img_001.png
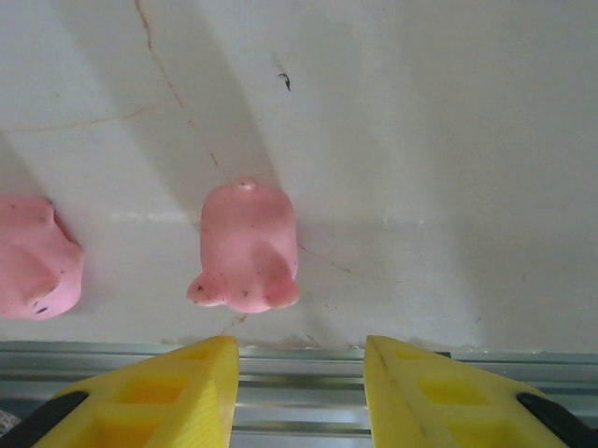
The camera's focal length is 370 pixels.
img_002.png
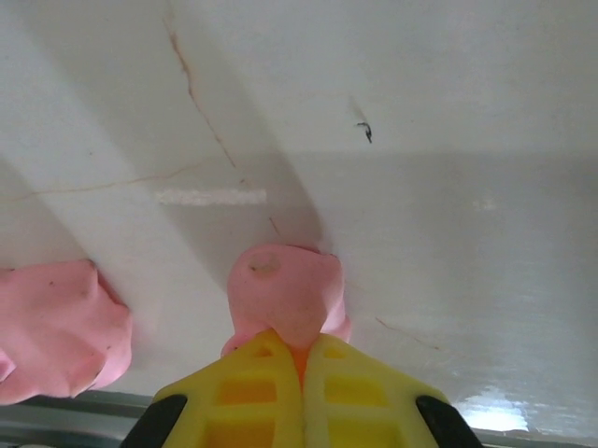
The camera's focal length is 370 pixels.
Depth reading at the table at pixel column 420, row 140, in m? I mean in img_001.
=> It's 0.115 m away.
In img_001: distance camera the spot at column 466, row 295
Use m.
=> About 0.137 m.
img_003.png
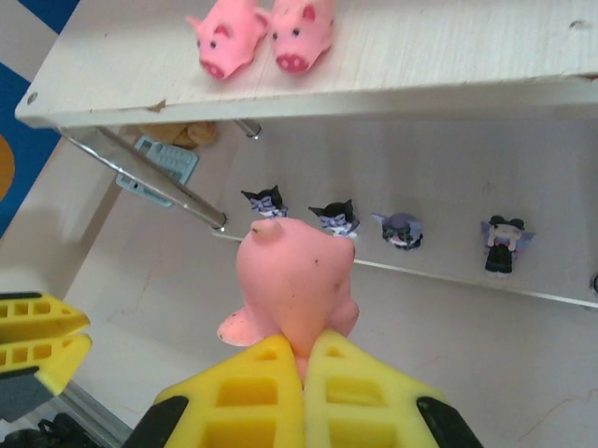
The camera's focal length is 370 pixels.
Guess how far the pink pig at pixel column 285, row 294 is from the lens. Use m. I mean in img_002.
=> Estimated at 0.090 m.
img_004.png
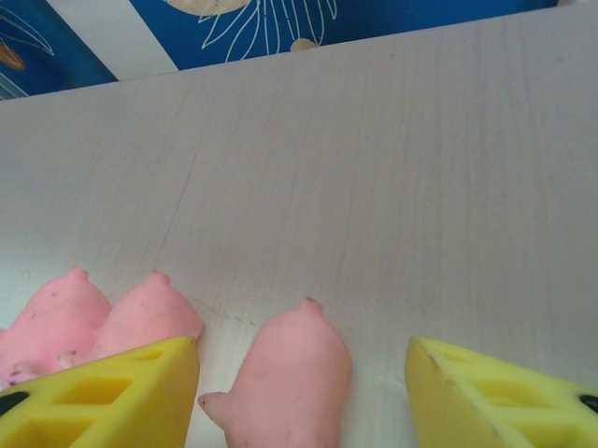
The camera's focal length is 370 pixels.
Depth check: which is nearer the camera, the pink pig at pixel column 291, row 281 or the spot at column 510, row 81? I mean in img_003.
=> The nearer one is the pink pig at pixel column 291, row 281.
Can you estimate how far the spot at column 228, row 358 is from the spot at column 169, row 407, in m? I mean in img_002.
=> Roughly 0.018 m.
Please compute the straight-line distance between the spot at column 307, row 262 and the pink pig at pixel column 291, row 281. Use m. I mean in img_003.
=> Best guess: 0.006 m.
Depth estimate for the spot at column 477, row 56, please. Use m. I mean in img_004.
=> I'd estimate 0.152 m.
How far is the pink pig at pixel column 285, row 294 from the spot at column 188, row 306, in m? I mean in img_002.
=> It comes to 0.042 m.
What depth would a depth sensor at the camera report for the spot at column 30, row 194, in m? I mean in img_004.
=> The spot at column 30, row 194 sits about 0.211 m away.
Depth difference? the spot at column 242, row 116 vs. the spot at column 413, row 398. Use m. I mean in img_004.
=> Around 0.094 m, I think.
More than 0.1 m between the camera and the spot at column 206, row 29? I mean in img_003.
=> yep
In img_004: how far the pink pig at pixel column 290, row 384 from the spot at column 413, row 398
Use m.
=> About 0.030 m, straight-line.
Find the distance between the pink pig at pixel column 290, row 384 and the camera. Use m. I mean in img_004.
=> Depth: 0.089 m.
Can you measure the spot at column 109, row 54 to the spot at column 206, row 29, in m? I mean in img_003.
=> About 0.143 m.
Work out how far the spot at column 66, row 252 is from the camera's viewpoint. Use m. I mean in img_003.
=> It's 0.784 m away.
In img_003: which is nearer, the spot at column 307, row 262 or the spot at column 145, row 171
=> The spot at column 307, row 262, it seems.
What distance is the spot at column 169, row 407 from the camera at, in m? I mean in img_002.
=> Looks like 0.060 m.
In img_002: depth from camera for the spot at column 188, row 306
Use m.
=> The depth is 0.116 m.
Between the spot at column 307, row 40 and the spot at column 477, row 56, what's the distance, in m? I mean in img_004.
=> It comes to 0.279 m.
